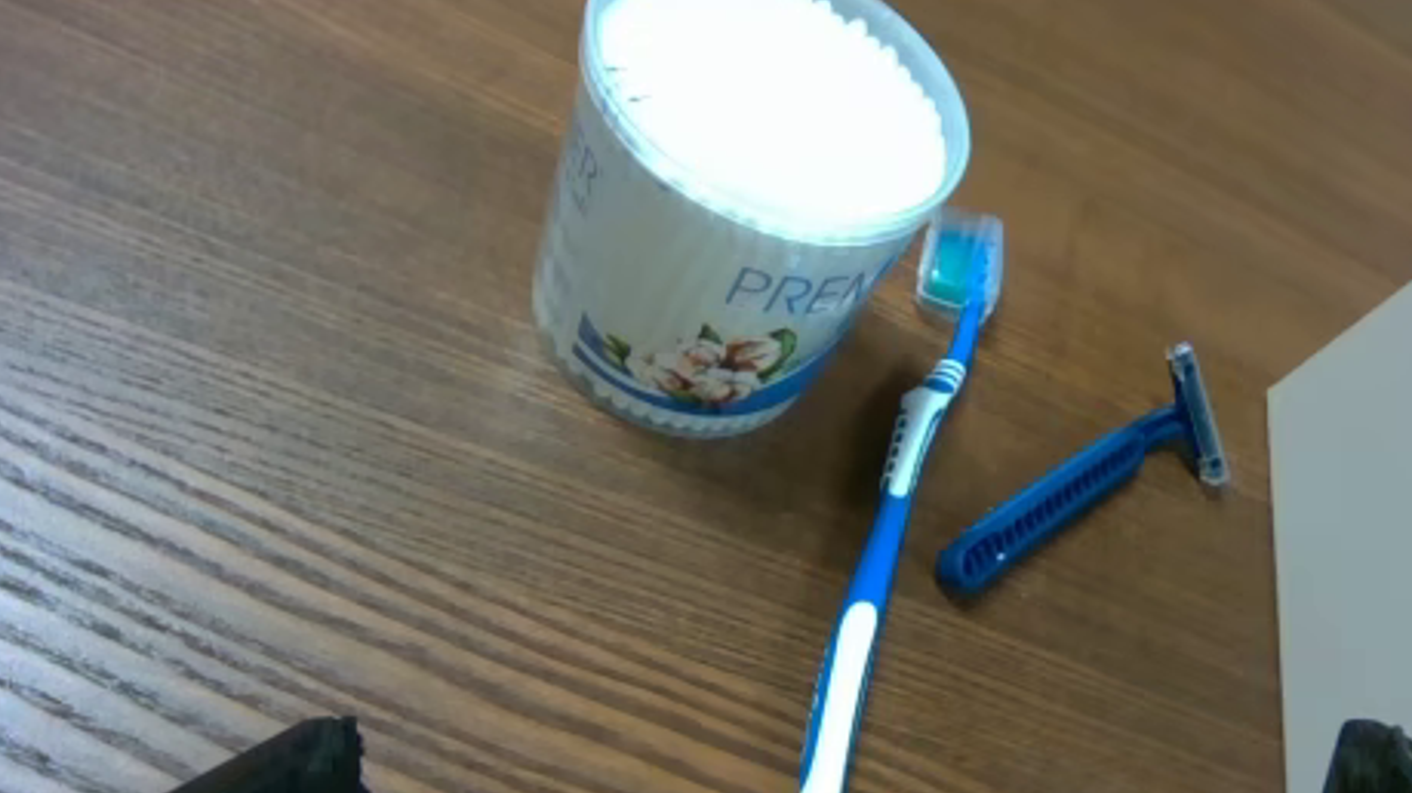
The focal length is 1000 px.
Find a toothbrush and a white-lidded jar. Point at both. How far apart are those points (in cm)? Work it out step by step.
Toothbrush: pixel (961, 244), depth ≈ 30.7 cm
White-lidded jar: pixel (715, 256), depth ≈ 18.7 cm
Gap in the image plane ≈ 6.3 cm
Depth gap = 30.7 - 18.7 = 12.0 cm
Total distance = sqrt(gap in the image plane^2 + depth gap^2) = sqrt(6.3^2 + 12.0^2) = 13.6 cm
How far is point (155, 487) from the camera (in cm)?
18.7
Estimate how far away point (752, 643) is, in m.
0.22
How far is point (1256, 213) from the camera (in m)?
0.41
